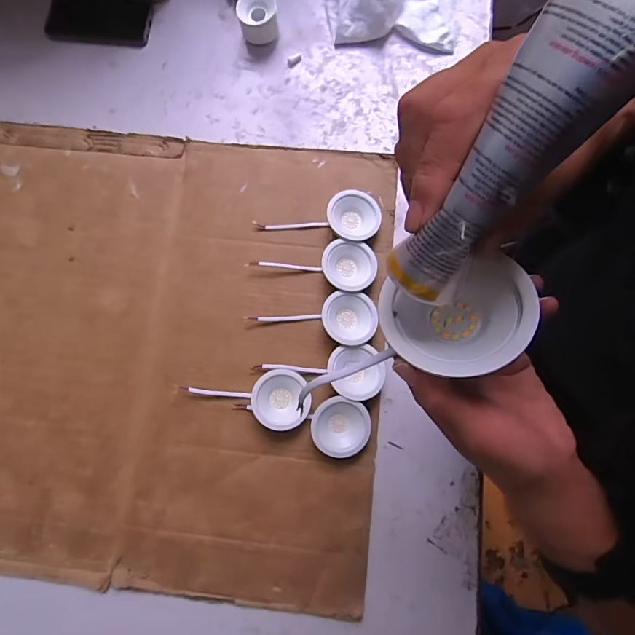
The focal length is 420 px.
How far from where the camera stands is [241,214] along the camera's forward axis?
588 mm

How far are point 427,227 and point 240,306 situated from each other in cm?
42.9

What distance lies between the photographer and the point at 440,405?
20.0 centimetres

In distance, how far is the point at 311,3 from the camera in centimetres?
65.5

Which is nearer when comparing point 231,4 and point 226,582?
point 226,582

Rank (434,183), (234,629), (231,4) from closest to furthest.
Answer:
(434,183) → (234,629) → (231,4)

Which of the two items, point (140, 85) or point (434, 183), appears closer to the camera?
point (434, 183)

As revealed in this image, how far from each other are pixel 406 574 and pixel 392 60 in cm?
70.5

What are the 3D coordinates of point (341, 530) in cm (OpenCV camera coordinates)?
(3.0, 25.8, 51.0)

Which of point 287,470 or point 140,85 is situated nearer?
point 287,470

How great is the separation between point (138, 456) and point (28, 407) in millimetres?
166

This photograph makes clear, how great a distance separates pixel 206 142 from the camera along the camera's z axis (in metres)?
0.619

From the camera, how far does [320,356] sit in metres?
0.547

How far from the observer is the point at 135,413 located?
54.7cm

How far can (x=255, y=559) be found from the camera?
50.6 cm

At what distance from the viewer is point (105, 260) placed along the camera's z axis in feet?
1.914

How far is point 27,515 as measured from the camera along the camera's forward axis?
0.530 metres

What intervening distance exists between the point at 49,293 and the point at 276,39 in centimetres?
50.4

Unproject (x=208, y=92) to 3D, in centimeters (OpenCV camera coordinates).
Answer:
(-16.5, -34.1, 63.7)

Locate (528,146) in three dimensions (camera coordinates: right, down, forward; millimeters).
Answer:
(68, -55, 135)

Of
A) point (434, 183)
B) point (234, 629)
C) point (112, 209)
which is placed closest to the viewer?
point (434, 183)

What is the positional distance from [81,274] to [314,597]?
0.513 meters

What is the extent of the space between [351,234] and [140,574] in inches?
19.43
